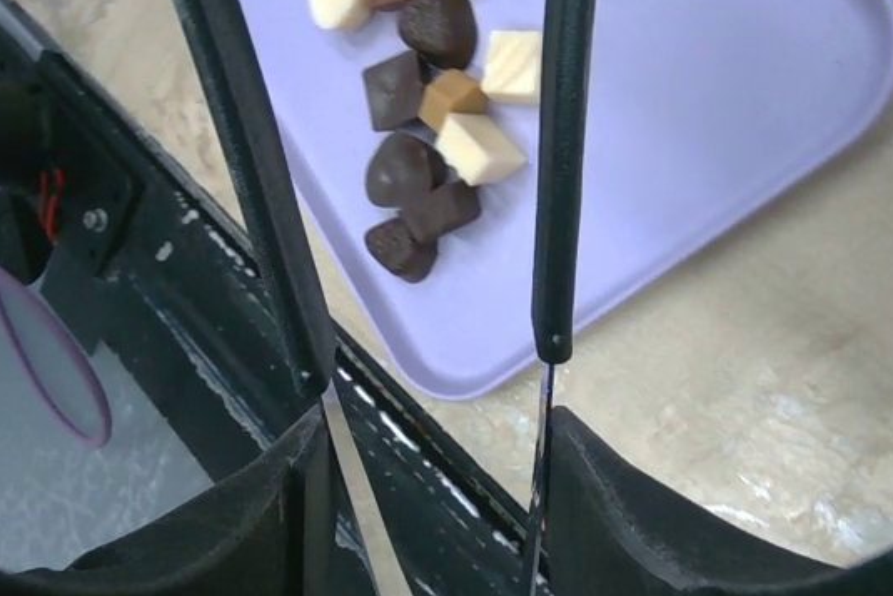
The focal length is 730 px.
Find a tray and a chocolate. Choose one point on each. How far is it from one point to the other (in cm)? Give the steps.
Tray: pixel (751, 37), depth ≈ 24.0 cm
Chocolate: pixel (438, 14), depth ≈ 28.5 cm
Difference across the image ≈ 10.9 cm
Depth difference = 28.5 - 24.0 = 4.5 cm
Distance = √(difference across the image² + depth difference²) = √(10.9² + 4.5²) = 11.8 cm
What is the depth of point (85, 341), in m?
0.448
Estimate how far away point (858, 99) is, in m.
0.225
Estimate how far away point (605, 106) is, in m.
0.269
